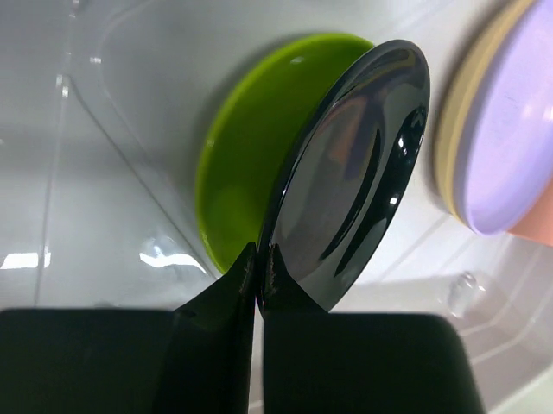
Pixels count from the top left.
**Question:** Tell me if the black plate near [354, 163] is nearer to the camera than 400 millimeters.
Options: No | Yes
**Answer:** Yes

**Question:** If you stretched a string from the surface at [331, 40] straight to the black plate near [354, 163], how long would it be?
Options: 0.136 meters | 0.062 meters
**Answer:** 0.062 meters

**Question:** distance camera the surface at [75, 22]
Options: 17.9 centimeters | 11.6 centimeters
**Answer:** 11.6 centimeters

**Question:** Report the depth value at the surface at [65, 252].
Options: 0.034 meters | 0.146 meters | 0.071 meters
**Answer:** 0.146 meters

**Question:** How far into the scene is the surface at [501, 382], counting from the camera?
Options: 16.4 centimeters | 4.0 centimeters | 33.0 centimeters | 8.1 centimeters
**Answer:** 33.0 centimeters

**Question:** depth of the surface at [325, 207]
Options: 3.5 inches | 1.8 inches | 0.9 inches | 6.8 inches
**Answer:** 6.8 inches

